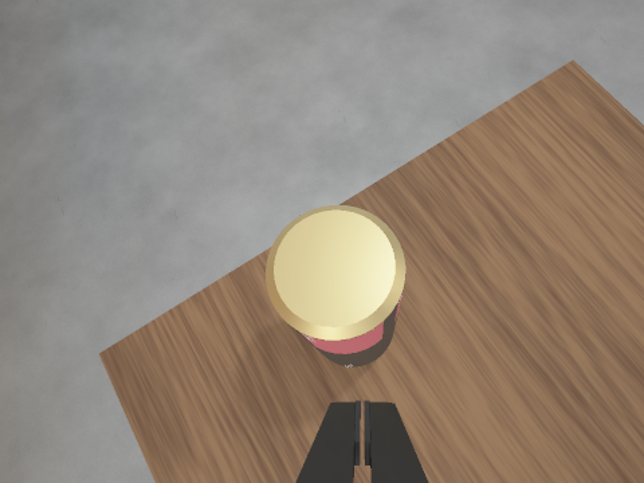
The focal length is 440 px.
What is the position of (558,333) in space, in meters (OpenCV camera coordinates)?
(0.150, 0.058, 0.271)

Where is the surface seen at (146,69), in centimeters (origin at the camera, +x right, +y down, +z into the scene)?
(-14.4, -14.3, 38.3)

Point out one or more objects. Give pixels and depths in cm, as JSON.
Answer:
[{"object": "can", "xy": [338, 282], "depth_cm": 16.2}]

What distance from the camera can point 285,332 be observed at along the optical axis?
29.3 centimetres

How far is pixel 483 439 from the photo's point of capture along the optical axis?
257 mm

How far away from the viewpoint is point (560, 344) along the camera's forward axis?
26.9 centimetres

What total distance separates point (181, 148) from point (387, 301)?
25.2 centimetres

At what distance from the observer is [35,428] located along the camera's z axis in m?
0.293

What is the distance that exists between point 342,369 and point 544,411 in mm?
124

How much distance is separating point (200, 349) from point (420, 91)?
24.9cm

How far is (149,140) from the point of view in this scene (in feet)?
1.175

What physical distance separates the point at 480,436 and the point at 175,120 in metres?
0.316

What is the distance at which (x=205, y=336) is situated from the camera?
0.980ft

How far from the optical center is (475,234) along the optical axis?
0.984 feet

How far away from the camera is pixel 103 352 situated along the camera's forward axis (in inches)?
11.95
